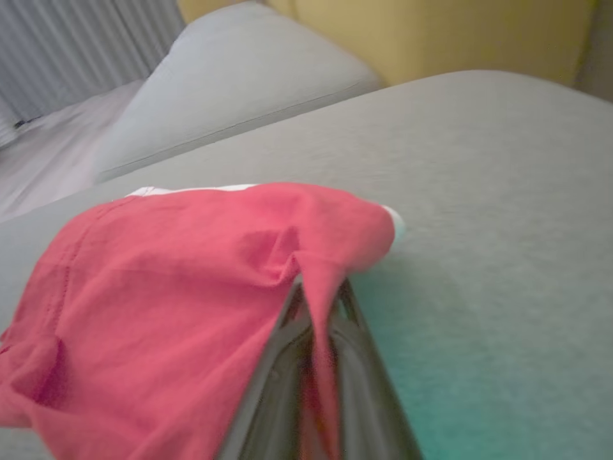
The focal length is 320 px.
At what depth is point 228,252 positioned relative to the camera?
109 mm

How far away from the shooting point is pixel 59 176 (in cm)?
168.9

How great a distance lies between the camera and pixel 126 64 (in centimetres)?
317.3

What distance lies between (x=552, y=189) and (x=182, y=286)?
0.212 m

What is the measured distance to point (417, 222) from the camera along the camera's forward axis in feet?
0.618

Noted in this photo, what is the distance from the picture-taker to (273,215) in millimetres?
120

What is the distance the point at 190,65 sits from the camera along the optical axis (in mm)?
861

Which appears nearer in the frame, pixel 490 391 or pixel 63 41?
pixel 490 391

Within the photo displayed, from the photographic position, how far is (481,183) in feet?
0.662

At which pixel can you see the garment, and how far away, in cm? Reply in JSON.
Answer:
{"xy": [177, 288], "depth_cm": 11.5}

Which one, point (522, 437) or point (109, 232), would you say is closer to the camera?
point (522, 437)

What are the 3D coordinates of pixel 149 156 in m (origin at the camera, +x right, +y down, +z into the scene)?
(-0.261, -0.122, 0.543)

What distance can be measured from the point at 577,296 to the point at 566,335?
22mm

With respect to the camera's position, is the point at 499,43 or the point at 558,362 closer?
the point at 558,362

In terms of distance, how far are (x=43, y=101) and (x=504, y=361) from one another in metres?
4.297

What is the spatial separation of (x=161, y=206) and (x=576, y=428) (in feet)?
0.624

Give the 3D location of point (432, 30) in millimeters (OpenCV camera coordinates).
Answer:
(183, -289, 467)

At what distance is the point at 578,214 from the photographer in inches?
6.58
